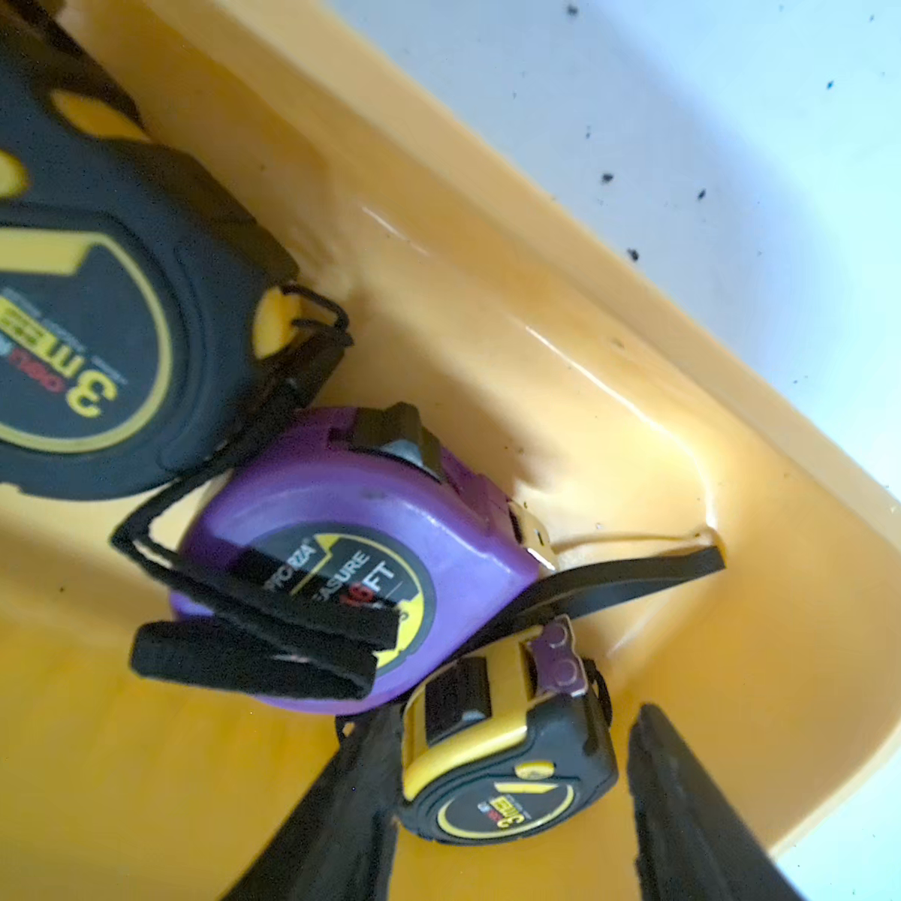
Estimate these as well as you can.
What tool-frame translation puts the tip on the dark tape measure at (507, 755)? Give it in inches. 0.1 inches to the left, 1.4 inches down, 0.8 inches forward
Does the black tape measure at (72, 311) lie closer than 6.1 inches to the tips of the claw? Yes
